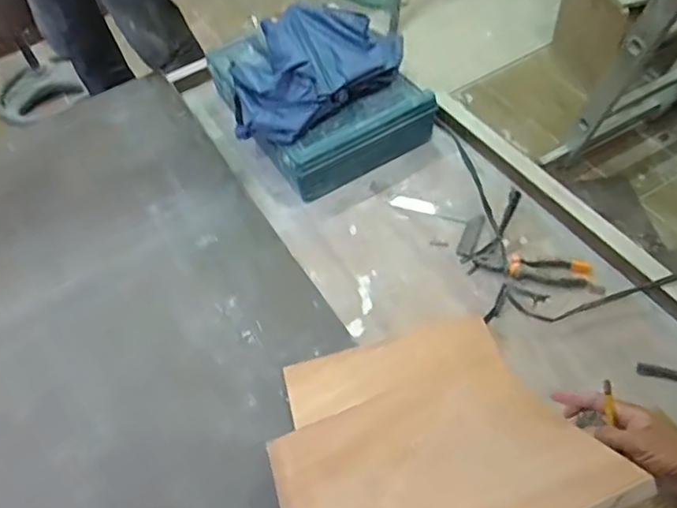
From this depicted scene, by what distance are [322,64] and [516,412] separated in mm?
735

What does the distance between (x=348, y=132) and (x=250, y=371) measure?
1.669ft

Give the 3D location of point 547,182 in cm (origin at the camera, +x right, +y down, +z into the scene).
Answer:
(39.6, -13.6, 109.9)

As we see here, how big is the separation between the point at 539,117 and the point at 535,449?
143.4cm

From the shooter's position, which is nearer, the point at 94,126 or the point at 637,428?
the point at 637,428

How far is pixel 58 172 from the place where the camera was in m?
1.212

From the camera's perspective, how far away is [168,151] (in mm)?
1262

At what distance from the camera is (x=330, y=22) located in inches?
45.46

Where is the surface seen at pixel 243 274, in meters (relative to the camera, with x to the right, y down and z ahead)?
(-0.183, 0.040, 1.095)

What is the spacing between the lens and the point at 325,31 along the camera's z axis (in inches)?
45.05

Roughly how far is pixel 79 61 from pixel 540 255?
1304 mm

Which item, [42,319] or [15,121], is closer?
[42,319]

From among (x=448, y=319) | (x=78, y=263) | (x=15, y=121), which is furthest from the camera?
(x=15, y=121)

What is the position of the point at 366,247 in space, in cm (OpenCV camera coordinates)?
(5.5, -1.3, 111.4)

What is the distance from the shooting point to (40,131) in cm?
131.8

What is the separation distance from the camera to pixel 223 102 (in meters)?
1.415

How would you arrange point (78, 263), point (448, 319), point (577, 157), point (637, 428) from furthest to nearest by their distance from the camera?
point (577, 157) > point (78, 263) > point (448, 319) > point (637, 428)

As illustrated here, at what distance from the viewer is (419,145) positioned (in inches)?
49.78

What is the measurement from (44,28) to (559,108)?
1.512 meters

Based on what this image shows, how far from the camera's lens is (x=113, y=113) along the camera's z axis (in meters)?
1.314

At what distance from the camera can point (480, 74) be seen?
1.865 m

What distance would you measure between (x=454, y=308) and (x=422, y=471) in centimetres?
39.4

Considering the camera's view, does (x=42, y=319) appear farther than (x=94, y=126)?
No
